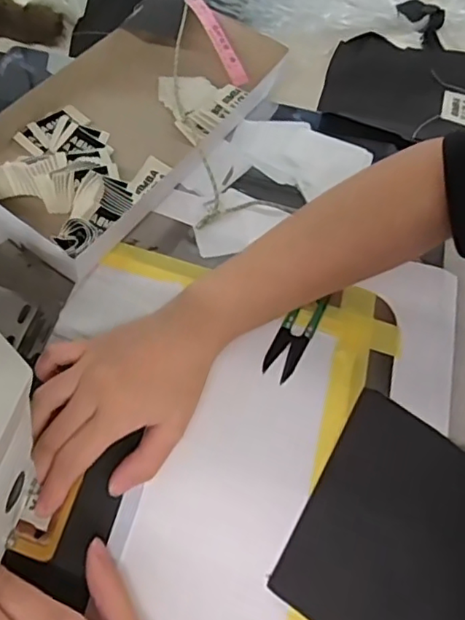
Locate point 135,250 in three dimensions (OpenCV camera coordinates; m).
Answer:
(-0.078, -0.048, 0.450)

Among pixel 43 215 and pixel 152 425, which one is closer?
pixel 152 425

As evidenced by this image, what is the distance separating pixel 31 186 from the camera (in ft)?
1.47

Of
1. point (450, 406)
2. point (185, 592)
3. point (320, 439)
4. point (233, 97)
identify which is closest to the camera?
point (185, 592)

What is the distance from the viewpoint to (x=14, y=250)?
438 mm

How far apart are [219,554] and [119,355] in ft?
0.42

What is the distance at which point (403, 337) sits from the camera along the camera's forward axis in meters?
0.45

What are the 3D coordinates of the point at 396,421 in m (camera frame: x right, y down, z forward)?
(0.107, 0.071, 0.419)

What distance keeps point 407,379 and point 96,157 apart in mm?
301

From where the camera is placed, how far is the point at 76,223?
1.367ft

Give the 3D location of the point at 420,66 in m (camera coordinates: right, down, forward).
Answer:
(0.203, -0.264, 0.609)

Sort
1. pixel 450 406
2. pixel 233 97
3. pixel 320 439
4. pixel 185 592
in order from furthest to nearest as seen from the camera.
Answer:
pixel 233 97, pixel 450 406, pixel 320 439, pixel 185 592

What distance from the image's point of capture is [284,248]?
0.38 m

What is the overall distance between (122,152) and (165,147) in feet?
0.13

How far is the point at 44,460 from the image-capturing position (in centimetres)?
34.5

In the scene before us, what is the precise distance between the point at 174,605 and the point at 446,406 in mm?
225

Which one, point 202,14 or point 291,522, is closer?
point 291,522

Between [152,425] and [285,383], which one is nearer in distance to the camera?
[152,425]

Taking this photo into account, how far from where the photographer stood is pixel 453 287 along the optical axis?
0.47m

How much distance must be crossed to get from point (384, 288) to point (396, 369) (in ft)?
0.20

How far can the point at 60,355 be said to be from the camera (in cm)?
37.3

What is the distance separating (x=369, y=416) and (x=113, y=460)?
17.3 cm

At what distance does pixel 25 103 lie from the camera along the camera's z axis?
1.584ft
